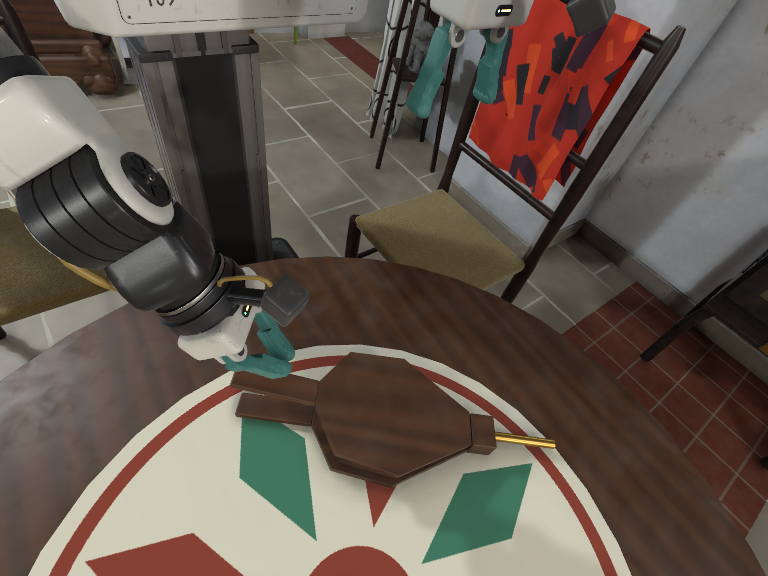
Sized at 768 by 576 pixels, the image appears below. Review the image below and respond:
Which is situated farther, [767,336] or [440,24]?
[767,336]

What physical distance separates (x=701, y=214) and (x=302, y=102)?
2170 mm

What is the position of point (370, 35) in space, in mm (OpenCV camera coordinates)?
(-115, -2143, 3402)

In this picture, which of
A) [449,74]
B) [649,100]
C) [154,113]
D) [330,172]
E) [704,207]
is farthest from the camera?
[330,172]

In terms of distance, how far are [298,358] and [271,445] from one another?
0.116 meters

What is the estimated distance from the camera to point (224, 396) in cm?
48.7

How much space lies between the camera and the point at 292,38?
309.7 cm

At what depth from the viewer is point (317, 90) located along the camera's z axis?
262.6cm

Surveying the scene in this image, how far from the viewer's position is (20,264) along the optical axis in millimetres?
910

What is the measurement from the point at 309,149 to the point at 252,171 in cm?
127.5

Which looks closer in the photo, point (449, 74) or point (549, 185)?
point (549, 185)

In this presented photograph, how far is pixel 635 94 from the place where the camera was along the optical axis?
2.643 ft

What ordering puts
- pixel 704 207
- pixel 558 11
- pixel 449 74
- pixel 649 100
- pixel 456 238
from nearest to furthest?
1. pixel 558 11
2. pixel 456 238
3. pixel 649 100
4. pixel 704 207
5. pixel 449 74

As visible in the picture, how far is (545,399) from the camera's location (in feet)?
1.827

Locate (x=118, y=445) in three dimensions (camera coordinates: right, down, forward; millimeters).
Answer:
(-288, 171, 435)

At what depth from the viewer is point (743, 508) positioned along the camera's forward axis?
129.1 cm

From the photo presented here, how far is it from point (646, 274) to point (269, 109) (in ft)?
7.247

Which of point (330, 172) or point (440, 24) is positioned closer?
point (440, 24)

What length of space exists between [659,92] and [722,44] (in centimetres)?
21.9

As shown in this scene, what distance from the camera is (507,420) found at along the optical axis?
527 mm

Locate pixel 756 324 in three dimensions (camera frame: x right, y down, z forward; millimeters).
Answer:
(1156, 113, 1244)

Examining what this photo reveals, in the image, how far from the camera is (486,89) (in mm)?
391

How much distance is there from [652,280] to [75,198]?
2.166 m
